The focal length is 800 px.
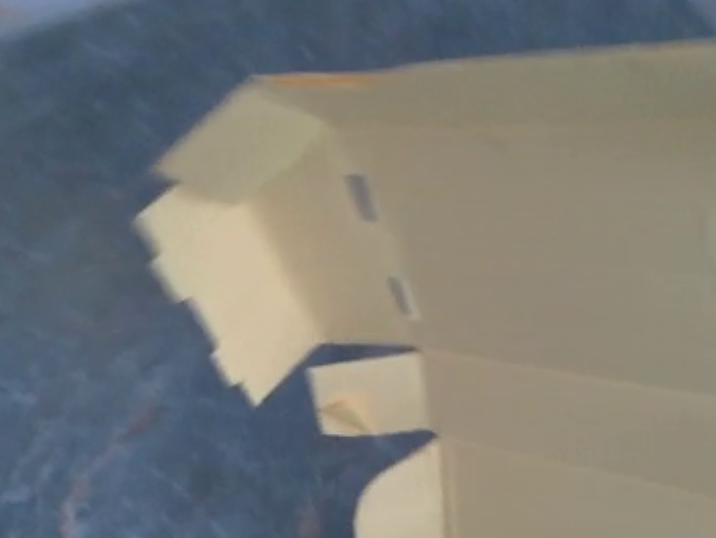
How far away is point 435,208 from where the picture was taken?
0.842 feet

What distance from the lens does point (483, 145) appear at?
0.232m

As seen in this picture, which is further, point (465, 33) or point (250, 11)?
point (465, 33)

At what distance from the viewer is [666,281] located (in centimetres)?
23.1

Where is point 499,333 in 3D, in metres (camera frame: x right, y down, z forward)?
(0.049, 0.023, 0.278)

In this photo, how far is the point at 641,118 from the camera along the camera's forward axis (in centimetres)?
19.9

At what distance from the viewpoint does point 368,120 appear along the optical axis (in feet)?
0.795

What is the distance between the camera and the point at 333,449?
41.4 centimetres

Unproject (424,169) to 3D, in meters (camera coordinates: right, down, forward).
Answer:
(0.020, -0.030, 0.248)

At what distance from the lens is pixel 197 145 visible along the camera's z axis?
0.248 meters

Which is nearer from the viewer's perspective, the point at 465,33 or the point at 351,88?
the point at 351,88

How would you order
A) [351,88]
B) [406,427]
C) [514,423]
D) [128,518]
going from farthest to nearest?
[128,518] → [406,427] → [514,423] → [351,88]

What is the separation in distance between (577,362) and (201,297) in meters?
0.133

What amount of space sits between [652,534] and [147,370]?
253mm

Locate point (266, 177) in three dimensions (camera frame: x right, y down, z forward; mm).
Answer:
(-31, -30, 270)

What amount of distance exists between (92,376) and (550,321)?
0.242 metres

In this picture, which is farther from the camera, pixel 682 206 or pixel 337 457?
pixel 337 457

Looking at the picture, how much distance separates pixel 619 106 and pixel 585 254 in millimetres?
55

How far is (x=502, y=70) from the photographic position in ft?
0.652

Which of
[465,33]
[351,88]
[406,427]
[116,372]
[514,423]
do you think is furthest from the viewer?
[465,33]

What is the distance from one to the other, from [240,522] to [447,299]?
17.5cm

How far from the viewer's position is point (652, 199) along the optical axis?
0.218 metres

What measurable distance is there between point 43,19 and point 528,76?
1.333 feet
